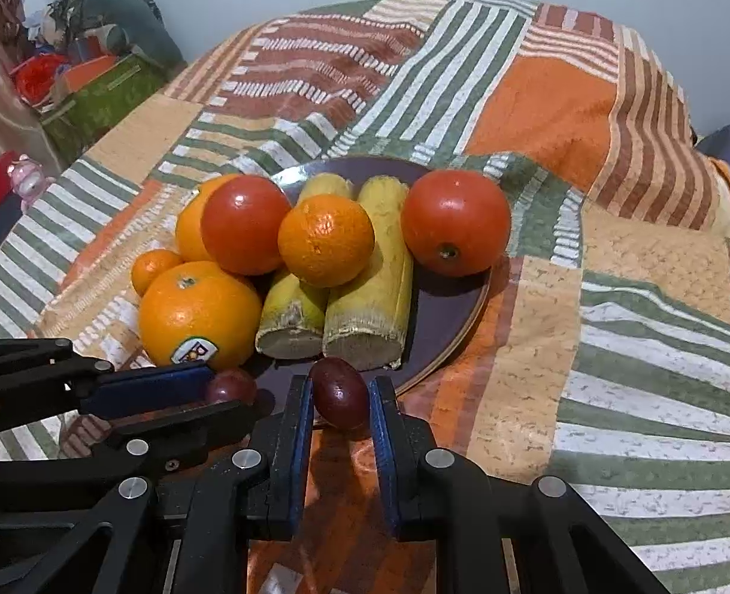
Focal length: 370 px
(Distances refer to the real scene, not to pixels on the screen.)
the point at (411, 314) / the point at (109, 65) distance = 1561 millimetres
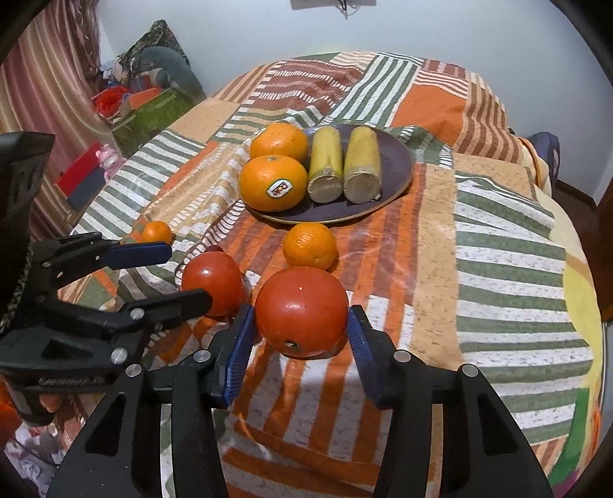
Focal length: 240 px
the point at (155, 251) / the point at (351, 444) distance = 183 millimetres
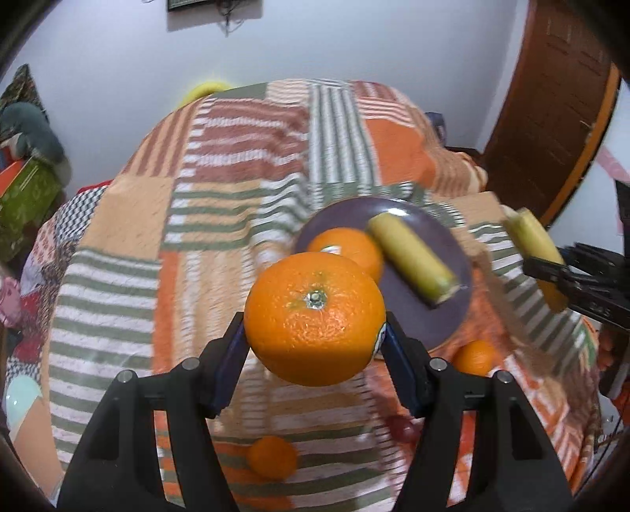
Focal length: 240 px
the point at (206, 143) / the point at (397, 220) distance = 279 millimetres
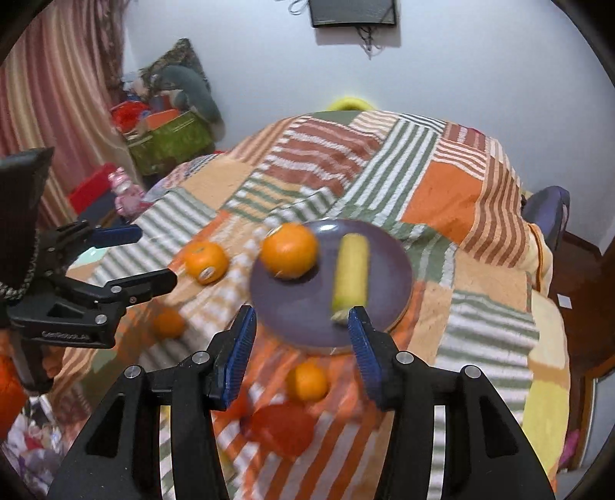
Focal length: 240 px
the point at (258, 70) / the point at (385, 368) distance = 1480 millimetres
